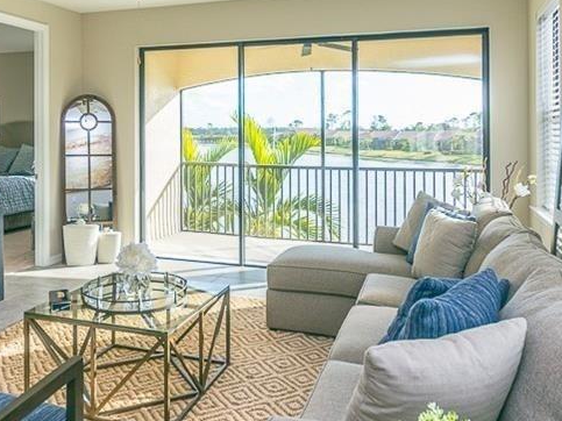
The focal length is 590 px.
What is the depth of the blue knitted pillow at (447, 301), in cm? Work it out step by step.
Opposite edges: (383, 342), (510, 285)
Physical span: about 39.7 cm
Span in pixels = sqrt((510 - 383)^2 + (342 - 285)^2) = 139 px
Distance = focal length * physical span / span in pixels = 590 * 39.7 / 139 = 168.5 cm
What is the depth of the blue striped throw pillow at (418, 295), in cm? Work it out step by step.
Opposite edges: (379, 342), (445, 278)
Physical span: about 32.0 cm
Span in pixels = sqrt((445 - 379)^2 + (342 - 278)^2) = 92 px
Distance = focal length * physical span / span in pixels = 590 * 32.0 / 92 = 205.2 cm
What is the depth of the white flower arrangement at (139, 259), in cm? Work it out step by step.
Opposite edges: (116, 260), (156, 260)
Physical span: about 21.0 cm
Span in pixels = 156 - 116 = 40 px
Distance = focal length * physical span / span in pixels = 590 * 21.0 / 40 = 309.8 cm
